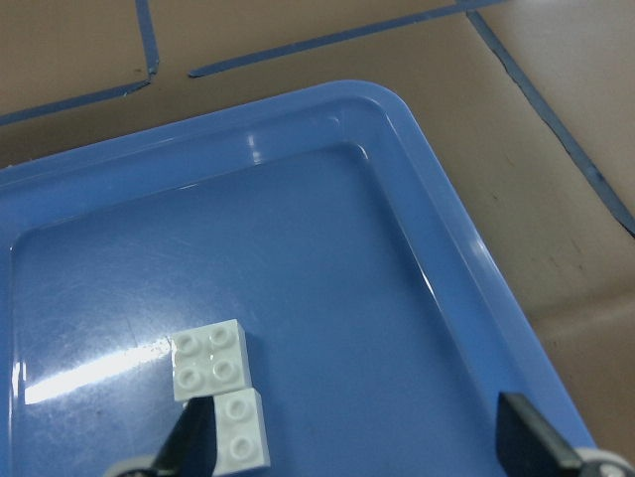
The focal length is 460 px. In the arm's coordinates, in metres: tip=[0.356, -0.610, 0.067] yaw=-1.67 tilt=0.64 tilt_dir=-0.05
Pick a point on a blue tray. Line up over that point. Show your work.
Blue tray: at (301, 214)
Where the gripper would land: (352, 430)
Error right in the picture ≈ -0.024 m
Error up in the picture ≈ 0.117 m
Picture right, in the arm's axes = (cos(yaw), sin(yaw)) = (cos(-1.67), sin(-1.67)) = (-0.099, -0.995)
Picture up, in the arm's axes = (-sin(yaw), cos(yaw)) = (0.995, -0.099)
Move = error right * picture right + error up * picture up = -0.024 * (-0.099, -0.995) + 0.117 * (0.995, -0.099) = (0.119, 0.012) m
New position = tip + move = (0.356, -0.610) + (0.119, 0.012) = (0.475, -0.598) m
Distance to move = sqrt(0.119^2 + 0.012^2) = 0.120 m
Lined up before the move (within 0.02 m)? 0.120 >= 0.02, so no
